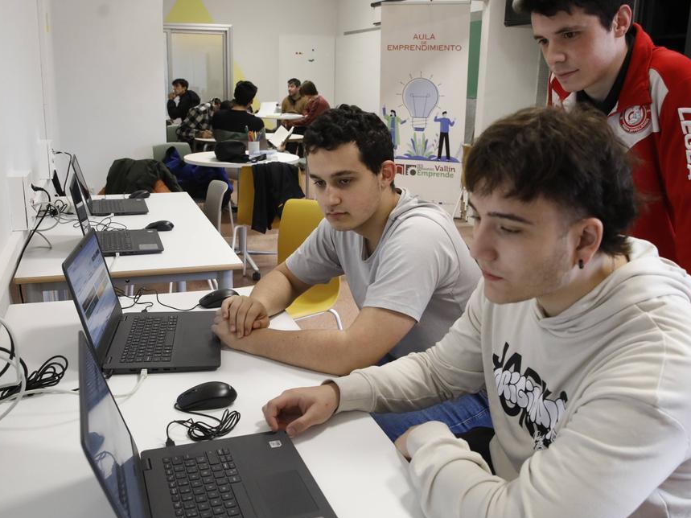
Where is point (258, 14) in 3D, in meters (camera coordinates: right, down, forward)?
(-1.43, -4.02, 10.76)

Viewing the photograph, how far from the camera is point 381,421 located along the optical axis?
1.55 meters

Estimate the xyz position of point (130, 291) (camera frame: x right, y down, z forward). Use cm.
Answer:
(-91, 14, 277)

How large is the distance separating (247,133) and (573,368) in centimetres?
589

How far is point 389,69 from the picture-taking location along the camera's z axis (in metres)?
5.50

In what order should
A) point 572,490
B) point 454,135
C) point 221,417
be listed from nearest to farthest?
1. point 572,490
2. point 221,417
3. point 454,135

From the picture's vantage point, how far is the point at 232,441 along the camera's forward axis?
1168 millimetres

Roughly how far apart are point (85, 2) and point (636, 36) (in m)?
4.67

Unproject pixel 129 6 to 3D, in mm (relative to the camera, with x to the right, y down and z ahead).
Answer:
(-1754, -2050, 5265)

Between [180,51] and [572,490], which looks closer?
[572,490]

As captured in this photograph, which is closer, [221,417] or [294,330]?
[221,417]

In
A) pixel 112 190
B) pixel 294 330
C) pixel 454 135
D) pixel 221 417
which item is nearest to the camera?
pixel 221 417

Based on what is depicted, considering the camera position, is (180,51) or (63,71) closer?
(63,71)

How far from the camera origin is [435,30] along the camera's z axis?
530 centimetres

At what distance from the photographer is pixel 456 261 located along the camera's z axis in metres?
1.72

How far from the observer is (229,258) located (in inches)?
98.6

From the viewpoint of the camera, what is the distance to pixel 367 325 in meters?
1.54

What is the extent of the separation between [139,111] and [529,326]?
4.97 meters

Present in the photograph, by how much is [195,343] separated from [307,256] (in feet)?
1.83

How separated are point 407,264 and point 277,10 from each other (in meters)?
10.2

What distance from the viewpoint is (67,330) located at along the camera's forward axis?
170cm

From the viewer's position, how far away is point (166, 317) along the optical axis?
1.75 metres

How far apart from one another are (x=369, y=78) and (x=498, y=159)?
30.8 ft
